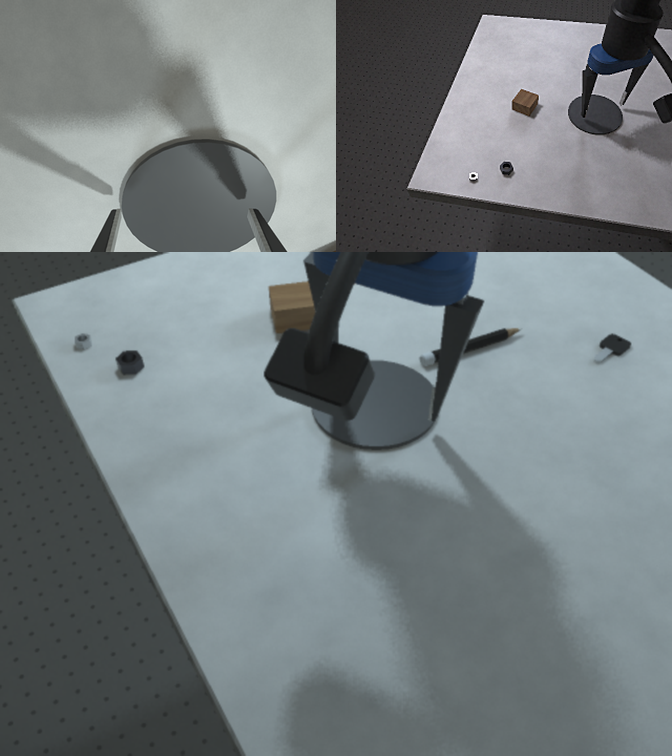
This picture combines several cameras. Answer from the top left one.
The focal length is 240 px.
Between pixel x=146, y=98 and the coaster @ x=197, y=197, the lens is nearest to pixel x=146, y=98.
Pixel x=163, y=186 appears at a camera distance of 14.8cm.
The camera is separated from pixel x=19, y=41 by 11.2cm.
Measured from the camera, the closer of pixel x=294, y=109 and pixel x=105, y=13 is pixel x=105, y=13.
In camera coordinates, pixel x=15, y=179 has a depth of 14.8cm.
